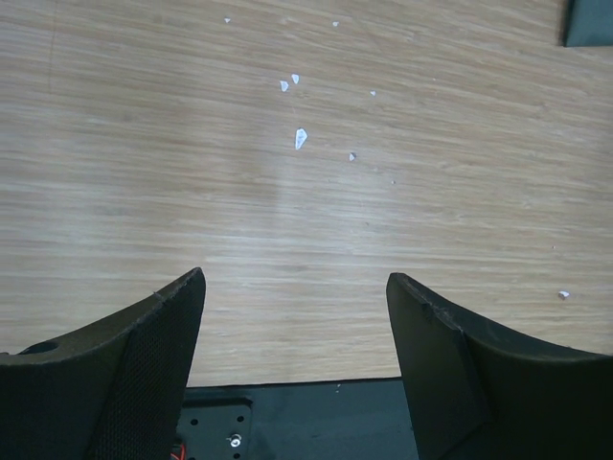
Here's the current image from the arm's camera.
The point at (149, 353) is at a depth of 9.3 cm.
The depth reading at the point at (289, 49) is 28.2 cm.
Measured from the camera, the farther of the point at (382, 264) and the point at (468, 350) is the point at (382, 264).
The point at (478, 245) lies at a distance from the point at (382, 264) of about 10.4 cm.
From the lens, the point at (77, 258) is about 27.9 cm away.
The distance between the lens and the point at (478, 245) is 37.0 cm.
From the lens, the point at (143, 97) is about 26.5 cm away.
